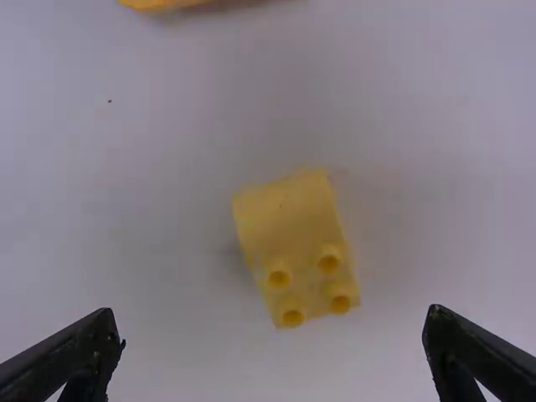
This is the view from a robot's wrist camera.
Where is the yellow curved block at (289, 218) left-right relative to the gripper fingers, and how far (centimetres)?
Answer:
right 0.5 cm
Along the gripper's pointing direction, how far is the fingertip plane from the yellow curved block at (289, 218)?
1: 3.5 cm
2: 1.8 cm
Answer:
2
